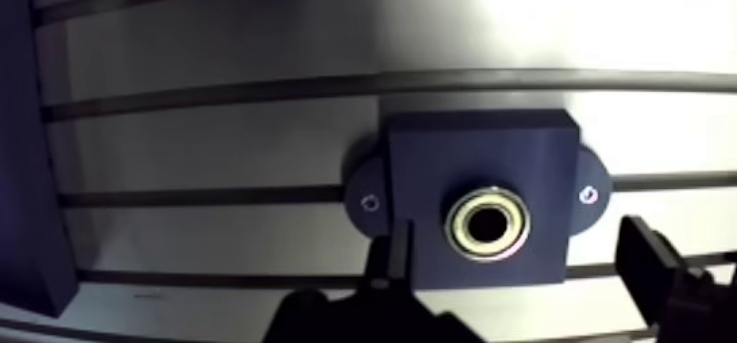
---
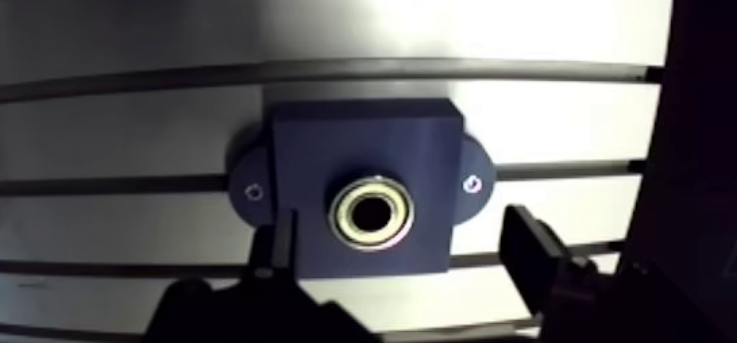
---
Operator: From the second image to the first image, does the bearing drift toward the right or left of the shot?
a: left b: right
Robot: b: right
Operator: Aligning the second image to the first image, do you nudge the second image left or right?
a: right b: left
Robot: a: right
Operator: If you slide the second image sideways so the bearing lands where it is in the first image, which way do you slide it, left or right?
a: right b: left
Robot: a: right
